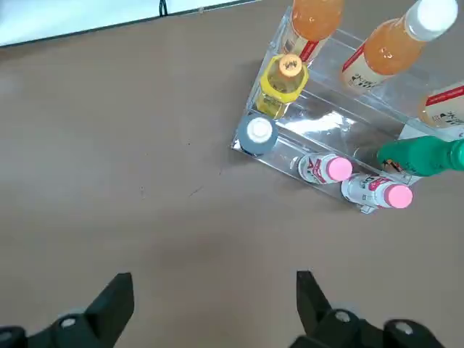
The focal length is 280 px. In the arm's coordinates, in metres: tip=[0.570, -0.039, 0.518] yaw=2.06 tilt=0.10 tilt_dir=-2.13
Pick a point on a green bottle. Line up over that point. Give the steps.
Green bottle: pixel (425, 156)
Going straight down, the gripper lands at: (241, 192)
Gap right in the image ≈ 0.284 m
Gap up in the image ≈ 0.074 m
Image right, in the arm's axes = (cos(yaw), sin(yaw)) = (cos(2.06), sin(2.06)) = (-0.470, 0.883)
Image up, in the arm's axes = (-sin(yaw), cos(yaw)) = (-0.883, -0.470)
Move = gap right × image right + gap up × image up = 0.284 × (-0.470, 0.883) + 0.074 × (-0.883, -0.470) = (-0.199, 0.216) m
Target = tip + move = (0.570, -0.039) + (-0.199, 0.216) = (0.371, 0.177) m
Distance to move = √((-0.199)² + 0.216²) = 0.294 m
Already lined up (within 0.02 m)? 0.294 ≥ 0.02, so no
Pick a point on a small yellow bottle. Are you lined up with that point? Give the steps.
Small yellow bottle: pixel (284, 79)
Going straight down, the gripper lands at: (241, 192)
Gap right in the image ≈ 0.064 m
Gap up in the image ≈ 0.172 m
Image right, in the arm's axes = (cos(yaw), sin(yaw)) = (cos(2.06), sin(2.06)) = (-0.470, 0.883)
Image up, in the arm's axes = (-sin(yaw), cos(yaw)) = (-0.883, -0.470)
Move = gap right × image right + gap up × image up = 0.064 × (-0.470, 0.883) + 0.172 × (-0.883, -0.470) = (-0.182, -0.024) m
Target = tip + move = (0.570, -0.039) + (-0.182, -0.024) = (0.388, -0.063) m
Distance to move = √((-0.182)² + (-0.024)²) = 0.184 m
Lined up (within 0.02 m)? 0.184 ≥ 0.02, so no
